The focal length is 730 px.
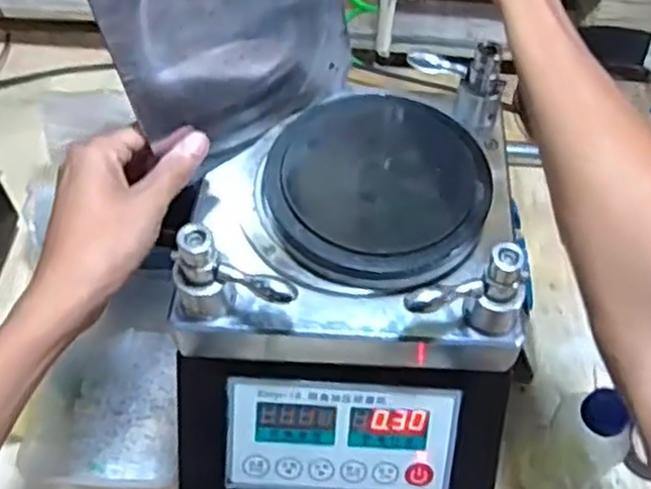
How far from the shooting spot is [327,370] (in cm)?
49.5

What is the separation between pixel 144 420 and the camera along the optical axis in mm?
653

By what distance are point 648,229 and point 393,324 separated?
178 mm

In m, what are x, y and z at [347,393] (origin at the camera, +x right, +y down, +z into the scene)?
(0.016, 0.098, 0.488)

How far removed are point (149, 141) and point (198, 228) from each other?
0.310 feet

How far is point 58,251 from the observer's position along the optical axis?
1.405 ft

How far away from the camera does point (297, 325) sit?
450 mm

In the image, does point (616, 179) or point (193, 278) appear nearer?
point (616, 179)

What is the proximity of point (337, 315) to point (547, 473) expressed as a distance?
294mm

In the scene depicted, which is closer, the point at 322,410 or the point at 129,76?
the point at 129,76

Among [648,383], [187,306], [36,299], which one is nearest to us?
[648,383]

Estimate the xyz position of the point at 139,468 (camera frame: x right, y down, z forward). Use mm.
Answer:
(-150, 182, 631)

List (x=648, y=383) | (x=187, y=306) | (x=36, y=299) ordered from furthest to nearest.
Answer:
(x=187, y=306) > (x=36, y=299) > (x=648, y=383)

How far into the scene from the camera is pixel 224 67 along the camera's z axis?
487 millimetres

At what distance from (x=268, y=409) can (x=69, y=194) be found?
7.33 inches

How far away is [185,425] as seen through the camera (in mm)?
507

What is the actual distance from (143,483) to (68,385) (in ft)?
0.381

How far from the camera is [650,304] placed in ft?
1.007

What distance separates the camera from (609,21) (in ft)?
3.113

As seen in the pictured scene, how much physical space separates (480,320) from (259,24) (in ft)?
0.801

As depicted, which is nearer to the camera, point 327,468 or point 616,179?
point 616,179

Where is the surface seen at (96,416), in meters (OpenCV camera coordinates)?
(-0.190, 0.143, 0.647)

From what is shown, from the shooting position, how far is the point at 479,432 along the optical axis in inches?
19.44
